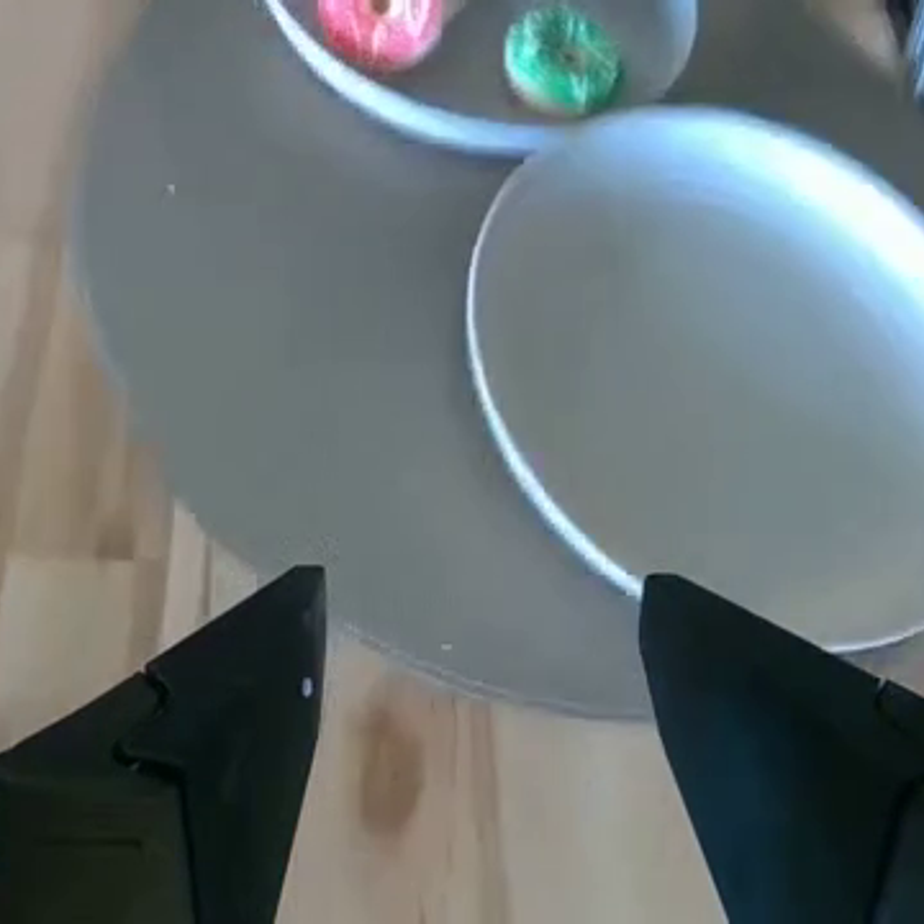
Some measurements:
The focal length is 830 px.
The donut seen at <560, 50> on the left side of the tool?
No.

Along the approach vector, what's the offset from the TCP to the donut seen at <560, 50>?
28.5 centimetres.

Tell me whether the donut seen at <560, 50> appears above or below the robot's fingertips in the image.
Above.

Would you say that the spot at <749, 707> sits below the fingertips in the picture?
Yes.

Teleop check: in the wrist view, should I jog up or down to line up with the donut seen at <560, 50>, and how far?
Up 10.2 centimetres.

